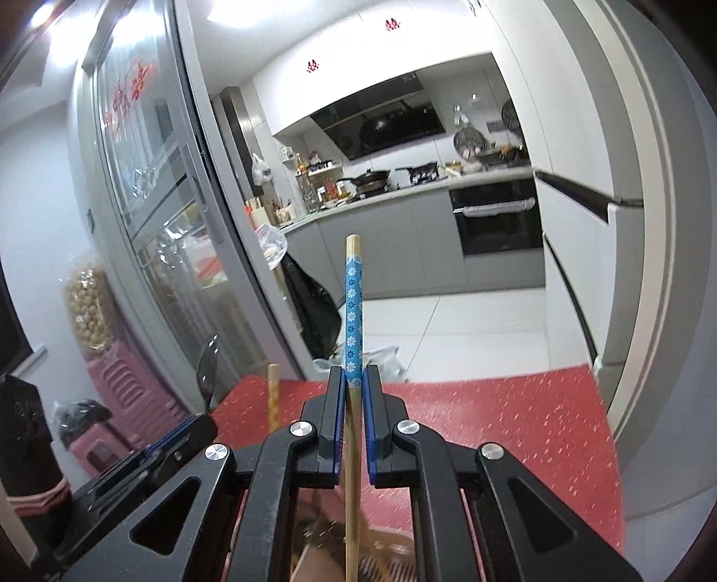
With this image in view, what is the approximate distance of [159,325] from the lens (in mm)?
935

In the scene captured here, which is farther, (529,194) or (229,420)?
(529,194)

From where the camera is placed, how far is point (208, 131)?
414mm

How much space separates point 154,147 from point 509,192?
1.69m

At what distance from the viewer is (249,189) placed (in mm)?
2088

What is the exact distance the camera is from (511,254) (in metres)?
1.51

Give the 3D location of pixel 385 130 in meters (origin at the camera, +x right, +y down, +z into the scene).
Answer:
(0.276, -1.423, 1.893)

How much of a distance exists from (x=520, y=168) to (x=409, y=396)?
1.53m

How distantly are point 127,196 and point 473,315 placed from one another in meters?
1.82

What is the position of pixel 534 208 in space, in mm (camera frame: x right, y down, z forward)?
(1091, -577, 1298)

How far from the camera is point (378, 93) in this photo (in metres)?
1.51

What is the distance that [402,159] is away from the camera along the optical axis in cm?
198.9

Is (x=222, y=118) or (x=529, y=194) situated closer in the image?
(x=529, y=194)

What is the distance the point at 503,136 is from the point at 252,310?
2.07 meters

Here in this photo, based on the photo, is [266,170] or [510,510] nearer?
[510,510]

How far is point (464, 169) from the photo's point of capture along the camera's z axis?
1.74 metres

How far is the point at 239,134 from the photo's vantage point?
1.98 m
